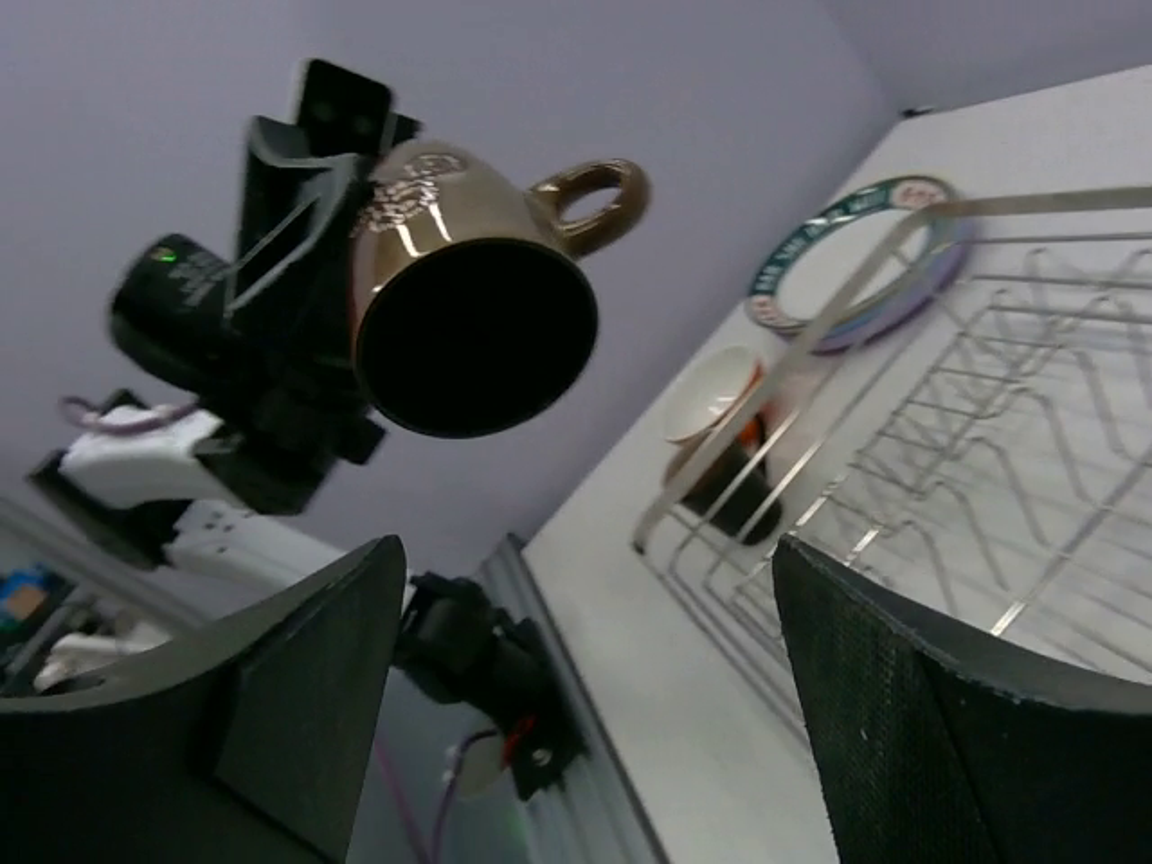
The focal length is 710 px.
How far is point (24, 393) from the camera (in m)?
0.700
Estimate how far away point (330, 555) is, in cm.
59.2
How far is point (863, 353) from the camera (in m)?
0.611
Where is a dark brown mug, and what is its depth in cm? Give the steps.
Pixel: (474, 301)
Endpoints: (478, 435), (504, 179)
Size in the image = √((504 − 478)² + (435 − 179)²) = 257 px
True size ≈ 7.2 cm
Distance from the camera = focal length × true size / size in the image = 710 × 7.2 / 257 = 19.9 cm
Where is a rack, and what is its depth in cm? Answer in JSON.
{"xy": [965, 458], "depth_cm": 45.6}
